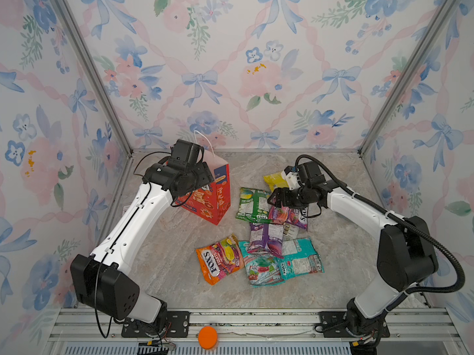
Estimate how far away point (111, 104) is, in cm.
104.7
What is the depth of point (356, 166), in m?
1.18
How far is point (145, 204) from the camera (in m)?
0.49
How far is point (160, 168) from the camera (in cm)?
54.6
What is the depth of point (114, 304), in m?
0.41
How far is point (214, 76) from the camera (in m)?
0.98
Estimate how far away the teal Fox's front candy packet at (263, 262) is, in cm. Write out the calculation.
Opposite edges: (245, 264), (281, 259)
Actual span ≈ 13.2 cm
Span in the image = √((281 - 245)² + (264 - 259)²) = 36 px
Focal length ≈ 250 px
Distance from the camera = focal length · actual span / span in the image = 250 · 13.2 / 36 = 91.7 cm
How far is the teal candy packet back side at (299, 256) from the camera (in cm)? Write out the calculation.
Opposite edges: (296, 238), (302, 273)
Actual span ≈ 12.0 cm
Span in the image = √((302 - 296)² + (273 - 238)²) = 36 px
Distance from the camera = focal length · actual span / span in the image = 250 · 12.0 / 36 = 83.3 cm
